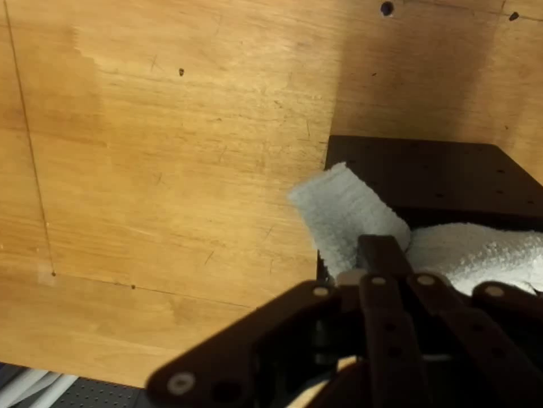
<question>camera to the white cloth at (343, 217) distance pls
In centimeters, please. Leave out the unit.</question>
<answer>17.1</answer>
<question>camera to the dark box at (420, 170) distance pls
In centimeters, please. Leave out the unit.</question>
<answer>26.8</answer>
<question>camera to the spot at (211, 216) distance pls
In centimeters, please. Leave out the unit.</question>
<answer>39.9</answer>
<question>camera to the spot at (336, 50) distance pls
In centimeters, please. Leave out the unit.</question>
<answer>31.8</answer>
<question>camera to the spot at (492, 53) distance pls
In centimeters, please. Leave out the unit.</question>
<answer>29.9</answer>
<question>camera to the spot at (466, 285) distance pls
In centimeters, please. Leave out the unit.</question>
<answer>15.5</answer>
